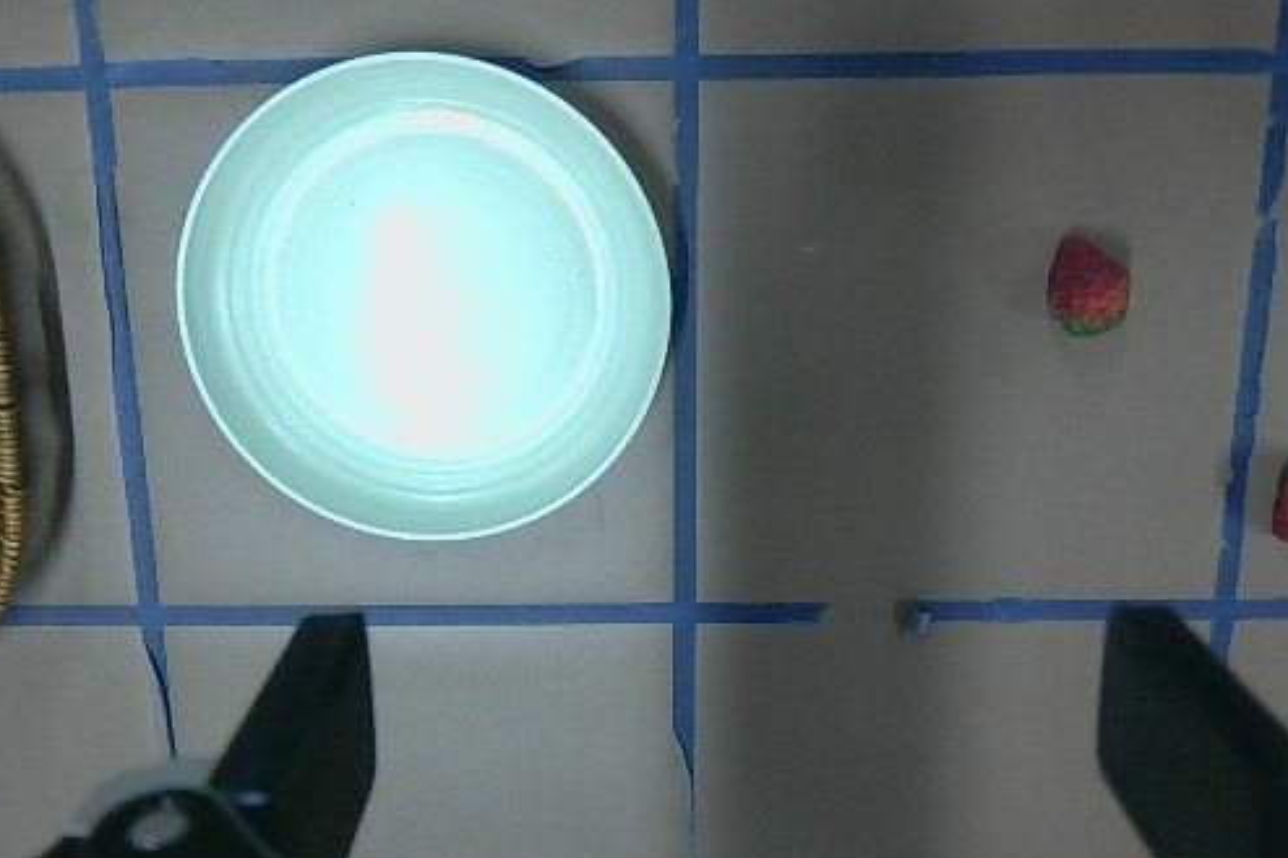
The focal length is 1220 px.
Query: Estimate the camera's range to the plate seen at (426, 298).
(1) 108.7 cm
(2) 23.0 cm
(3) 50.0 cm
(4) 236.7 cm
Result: 3
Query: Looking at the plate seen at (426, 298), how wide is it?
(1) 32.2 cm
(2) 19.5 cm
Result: 2
